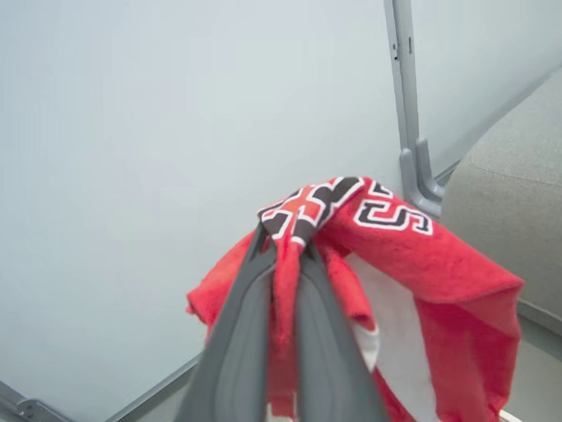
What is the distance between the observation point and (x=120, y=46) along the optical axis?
37.1cm

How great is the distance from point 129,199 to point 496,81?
3.652ft

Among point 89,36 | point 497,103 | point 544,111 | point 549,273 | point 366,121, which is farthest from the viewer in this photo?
point 497,103

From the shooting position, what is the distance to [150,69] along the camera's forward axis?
1.317 ft

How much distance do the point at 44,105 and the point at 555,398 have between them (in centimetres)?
88.3

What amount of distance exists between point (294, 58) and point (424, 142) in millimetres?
469

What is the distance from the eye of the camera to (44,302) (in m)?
0.44

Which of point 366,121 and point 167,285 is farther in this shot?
point 366,121

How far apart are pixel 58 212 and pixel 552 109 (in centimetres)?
82.8

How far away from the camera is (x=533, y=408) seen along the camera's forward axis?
1.478 feet

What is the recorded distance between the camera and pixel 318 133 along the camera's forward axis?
1.989 ft

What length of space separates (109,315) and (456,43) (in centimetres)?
103.2

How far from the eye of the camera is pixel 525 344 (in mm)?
523

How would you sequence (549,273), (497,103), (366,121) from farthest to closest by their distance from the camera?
(497,103)
(366,121)
(549,273)

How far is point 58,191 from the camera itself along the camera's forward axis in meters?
0.40

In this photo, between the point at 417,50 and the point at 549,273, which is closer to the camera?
the point at 549,273

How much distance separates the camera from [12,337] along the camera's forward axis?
429mm

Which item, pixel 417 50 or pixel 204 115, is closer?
pixel 204 115

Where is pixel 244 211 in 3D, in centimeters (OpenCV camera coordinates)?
(-7.2, 0.1, 57.9)

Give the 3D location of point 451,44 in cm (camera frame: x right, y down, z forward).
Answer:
(45.1, -43.8, 72.7)

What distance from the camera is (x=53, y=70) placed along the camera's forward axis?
34.0 centimetres

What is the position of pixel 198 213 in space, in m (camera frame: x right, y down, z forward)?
(-0.153, 0.003, 0.526)

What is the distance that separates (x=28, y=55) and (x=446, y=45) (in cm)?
87.9
